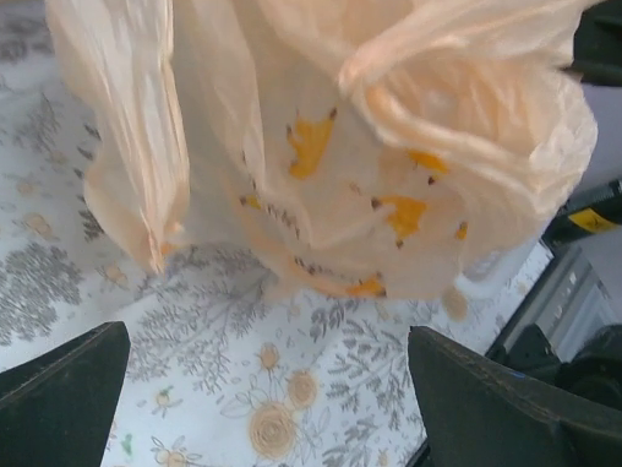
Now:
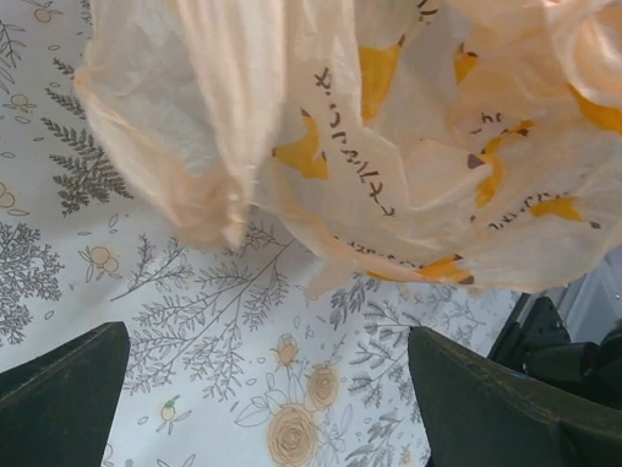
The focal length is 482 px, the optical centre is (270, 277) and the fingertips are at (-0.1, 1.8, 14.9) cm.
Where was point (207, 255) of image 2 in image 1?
[201, 275]
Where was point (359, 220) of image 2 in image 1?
[300, 250]
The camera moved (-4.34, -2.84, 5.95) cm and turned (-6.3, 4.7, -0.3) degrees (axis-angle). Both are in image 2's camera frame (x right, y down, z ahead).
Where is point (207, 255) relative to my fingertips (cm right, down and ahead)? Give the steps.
Same point in image 1: (201, 275)
Lens distortion: small
With the camera's turn undone = (201, 275) rotated by (6.3, -4.7, 0.3) degrees = (160, 221)
Parallax in x = 160 − 207 = -47 px
Pixels from centre = 160 − 270 = -110 px
Depth = (focal length × move right − pixels from centre × move ahead) ÷ parallax = (482 × (-4.34) − (-110) × 5.95) ÷ (-47) = (-2091.88 − (-654.5)) ÷ (-47) = -1437.38 ÷ (-47) = 30.6 cm
Right of the camera = (x − centre x) × depth ÷ focal length = (207 − 270) × 30.6 ÷ 482 = -4.0 cm
Down from the camera = (y − centre y) × depth ÷ focal length = (255 − 277) × 30.6 ÷ 482 = -1.4 cm
Offset = (right, down, depth) − fingertips = (-4.0, -1.4, 30.6) − (-0.1, 1.8, 14.9) = (-3.9, -3.2, 15.7) cm
Between the fingers? no
